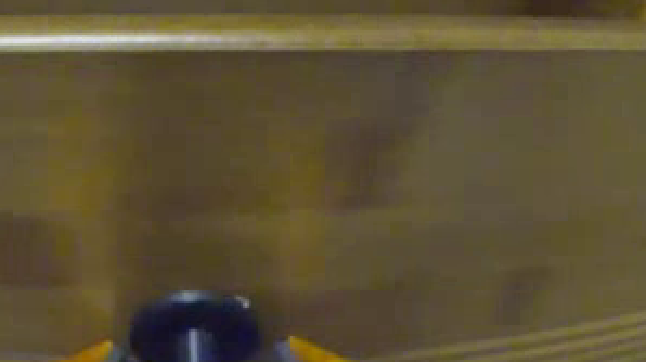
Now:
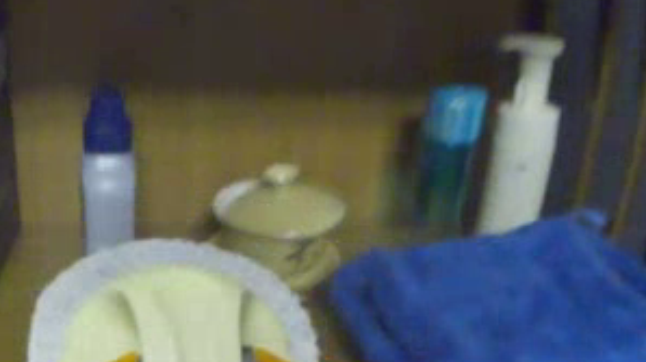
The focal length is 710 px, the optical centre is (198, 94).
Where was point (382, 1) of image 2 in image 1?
out of view
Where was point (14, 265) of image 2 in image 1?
out of view
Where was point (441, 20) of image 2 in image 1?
out of view
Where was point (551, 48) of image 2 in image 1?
out of view
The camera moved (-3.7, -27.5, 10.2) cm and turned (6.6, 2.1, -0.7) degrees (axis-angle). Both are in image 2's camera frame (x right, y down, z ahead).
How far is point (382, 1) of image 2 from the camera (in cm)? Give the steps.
In image 1: out of view, so can't triangulate
Estimated depth ~ 49.2 cm
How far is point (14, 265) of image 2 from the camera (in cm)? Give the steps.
In image 1: out of view, so can't triangulate
Estimated depth ~ 43.4 cm
